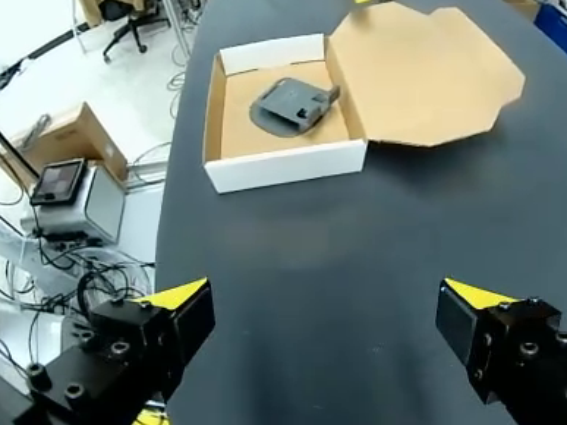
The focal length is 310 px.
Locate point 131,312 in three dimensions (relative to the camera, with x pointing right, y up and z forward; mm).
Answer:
(-44, -29, 78)

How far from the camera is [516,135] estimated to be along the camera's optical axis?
0.894 feet

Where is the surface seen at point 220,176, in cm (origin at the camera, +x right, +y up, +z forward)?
(-5.7, 3.1, 27.2)

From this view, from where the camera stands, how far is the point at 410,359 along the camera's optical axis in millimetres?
195

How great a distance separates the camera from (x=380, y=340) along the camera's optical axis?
0.207 metres

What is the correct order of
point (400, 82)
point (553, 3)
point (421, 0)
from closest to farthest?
point (400, 82) < point (421, 0) < point (553, 3)

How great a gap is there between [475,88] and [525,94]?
0.538ft

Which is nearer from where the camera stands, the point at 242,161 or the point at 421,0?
the point at 242,161

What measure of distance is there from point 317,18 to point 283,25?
2.38 inches

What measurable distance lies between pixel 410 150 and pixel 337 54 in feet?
0.469

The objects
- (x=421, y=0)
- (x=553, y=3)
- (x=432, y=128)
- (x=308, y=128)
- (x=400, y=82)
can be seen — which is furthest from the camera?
(x=553, y=3)

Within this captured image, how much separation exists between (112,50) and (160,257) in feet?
9.193

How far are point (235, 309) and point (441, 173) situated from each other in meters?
0.223

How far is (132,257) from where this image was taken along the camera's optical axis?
1.040 m

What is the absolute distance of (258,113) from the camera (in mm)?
335

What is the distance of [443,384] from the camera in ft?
0.590

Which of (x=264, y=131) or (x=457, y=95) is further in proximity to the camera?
(x=264, y=131)

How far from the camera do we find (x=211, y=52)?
43.0 cm

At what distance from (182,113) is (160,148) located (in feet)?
3.826

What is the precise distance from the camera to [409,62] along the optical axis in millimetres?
279

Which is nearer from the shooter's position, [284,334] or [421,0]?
[284,334]

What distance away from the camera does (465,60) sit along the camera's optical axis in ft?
0.836

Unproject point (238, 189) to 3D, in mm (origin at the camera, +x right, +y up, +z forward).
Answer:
(-43, 21, 291)
